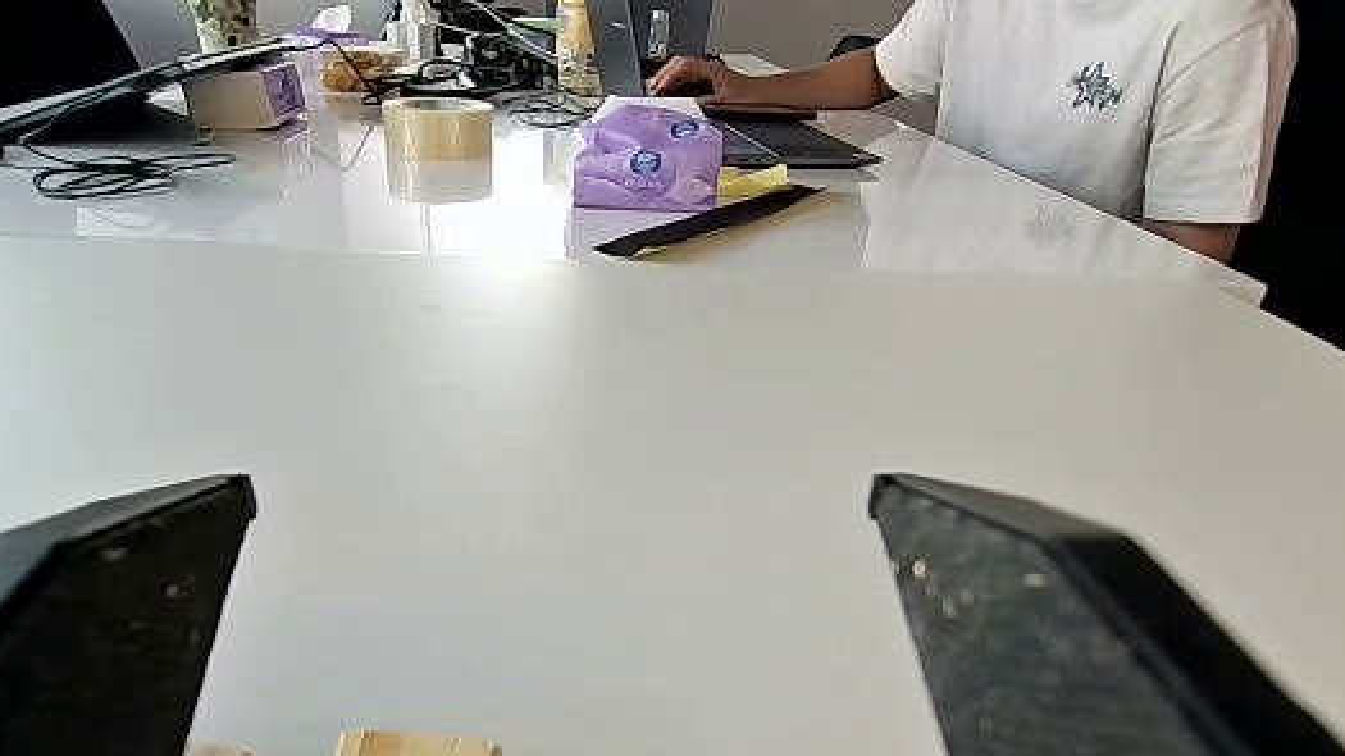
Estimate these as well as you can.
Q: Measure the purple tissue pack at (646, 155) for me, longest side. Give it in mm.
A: Tip to tip, the purple tissue pack at (646, 155) measures about 106 mm.
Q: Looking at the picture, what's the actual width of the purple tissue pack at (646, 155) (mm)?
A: To fit around the purple tissue pack at (646, 155), the fingers should spread 74 mm.
